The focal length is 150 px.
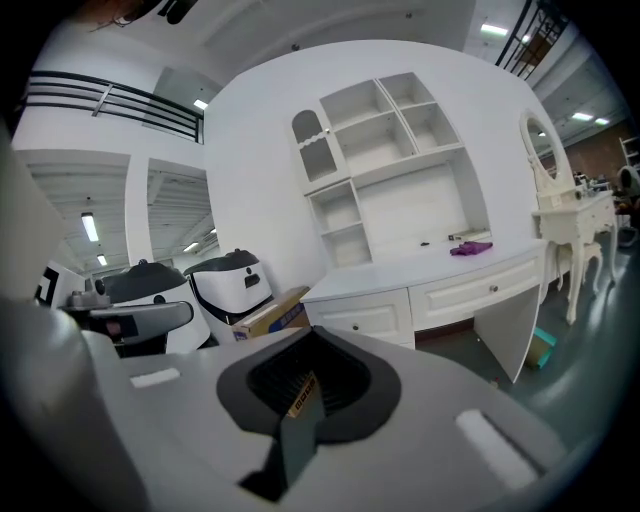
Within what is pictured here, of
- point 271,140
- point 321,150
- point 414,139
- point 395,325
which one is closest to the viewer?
point 395,325

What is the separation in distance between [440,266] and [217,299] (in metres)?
1.15

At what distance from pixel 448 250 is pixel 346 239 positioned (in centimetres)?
64.0

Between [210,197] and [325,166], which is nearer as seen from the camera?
[325,166]

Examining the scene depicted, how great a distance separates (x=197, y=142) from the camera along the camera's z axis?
155.8 centimetres

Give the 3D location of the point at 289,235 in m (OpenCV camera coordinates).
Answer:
(-0.236, -0.147, 1.202)

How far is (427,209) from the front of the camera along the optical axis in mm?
848

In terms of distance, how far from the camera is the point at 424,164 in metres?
0.74

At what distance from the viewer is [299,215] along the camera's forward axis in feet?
3.76

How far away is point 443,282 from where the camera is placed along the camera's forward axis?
15.26 inches

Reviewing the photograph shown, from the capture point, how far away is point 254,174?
1.26m

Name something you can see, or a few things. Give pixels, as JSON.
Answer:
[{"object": "purple cloth", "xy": [470, 246]}]

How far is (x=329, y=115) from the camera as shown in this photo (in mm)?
876

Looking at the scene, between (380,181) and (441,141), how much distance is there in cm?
51.3

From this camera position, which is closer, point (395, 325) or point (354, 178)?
point (395, 325)

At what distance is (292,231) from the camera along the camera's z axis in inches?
46.69

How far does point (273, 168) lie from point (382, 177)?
2.927 ft

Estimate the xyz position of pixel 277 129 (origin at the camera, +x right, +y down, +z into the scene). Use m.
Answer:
(-0.372, -1.122, 1.113)
